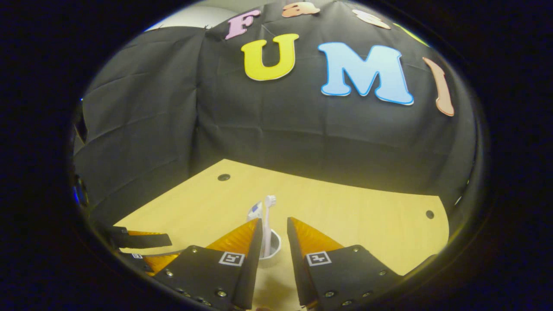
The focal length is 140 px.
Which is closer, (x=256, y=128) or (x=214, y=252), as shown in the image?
(x=214, y=252)

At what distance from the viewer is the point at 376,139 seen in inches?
17.22

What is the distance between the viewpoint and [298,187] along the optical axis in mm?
497

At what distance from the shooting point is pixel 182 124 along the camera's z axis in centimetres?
74.3

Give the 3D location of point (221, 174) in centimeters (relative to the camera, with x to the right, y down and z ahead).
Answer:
(-25.1, 7.7, 58.6)

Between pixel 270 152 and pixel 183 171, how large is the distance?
678mm

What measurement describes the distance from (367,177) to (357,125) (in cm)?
25.8

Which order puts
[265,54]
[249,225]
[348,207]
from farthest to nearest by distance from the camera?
[265,54]
[348,207]
[249,225]

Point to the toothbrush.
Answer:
(268, 236)

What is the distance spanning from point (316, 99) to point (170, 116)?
862mm

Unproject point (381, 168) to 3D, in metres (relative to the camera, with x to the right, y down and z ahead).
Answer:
(0.432, 0.045, 0.457)

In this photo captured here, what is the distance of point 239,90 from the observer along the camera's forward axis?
63.8 centimetres

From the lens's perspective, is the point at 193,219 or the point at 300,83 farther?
the point at 300,83

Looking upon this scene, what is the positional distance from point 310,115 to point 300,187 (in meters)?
0.338

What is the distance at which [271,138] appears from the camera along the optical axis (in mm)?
676

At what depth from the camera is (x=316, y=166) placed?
24.37 inches

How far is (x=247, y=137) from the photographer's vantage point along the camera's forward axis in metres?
0.738

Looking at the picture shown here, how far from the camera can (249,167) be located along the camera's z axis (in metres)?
0.649
